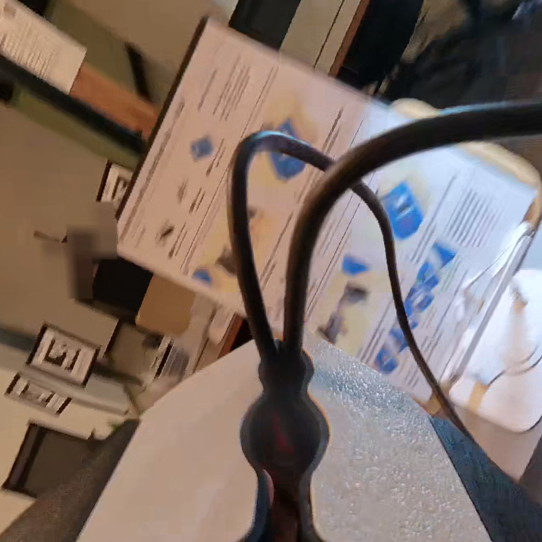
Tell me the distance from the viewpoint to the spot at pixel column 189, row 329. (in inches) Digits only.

79.4

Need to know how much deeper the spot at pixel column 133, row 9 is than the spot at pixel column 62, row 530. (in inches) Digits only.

213.2

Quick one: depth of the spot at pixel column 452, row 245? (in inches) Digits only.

23.4

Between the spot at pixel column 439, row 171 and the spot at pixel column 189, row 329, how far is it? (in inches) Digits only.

61.4

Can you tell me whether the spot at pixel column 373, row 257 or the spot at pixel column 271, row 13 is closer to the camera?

spot at pixel column 373, row 257

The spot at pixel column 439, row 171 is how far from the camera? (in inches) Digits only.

23.7

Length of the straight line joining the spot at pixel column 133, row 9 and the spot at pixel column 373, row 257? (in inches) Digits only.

222.4

